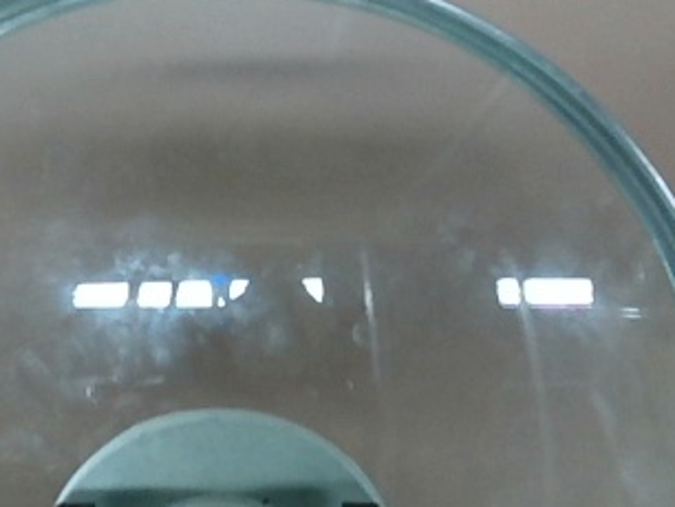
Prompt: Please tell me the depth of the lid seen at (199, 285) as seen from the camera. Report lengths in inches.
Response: 12.4 inches

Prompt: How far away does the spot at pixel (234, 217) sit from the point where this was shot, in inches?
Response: 12.8 inches

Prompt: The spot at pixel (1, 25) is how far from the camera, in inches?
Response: 6.7 inches

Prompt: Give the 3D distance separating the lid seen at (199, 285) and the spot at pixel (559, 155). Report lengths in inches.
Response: 5.5 inches

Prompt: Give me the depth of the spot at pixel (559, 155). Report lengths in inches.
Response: 12.4 inches

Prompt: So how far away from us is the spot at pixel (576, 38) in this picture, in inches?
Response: 14.2 inches

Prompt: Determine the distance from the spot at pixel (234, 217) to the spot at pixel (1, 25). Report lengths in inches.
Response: 6.3 inches

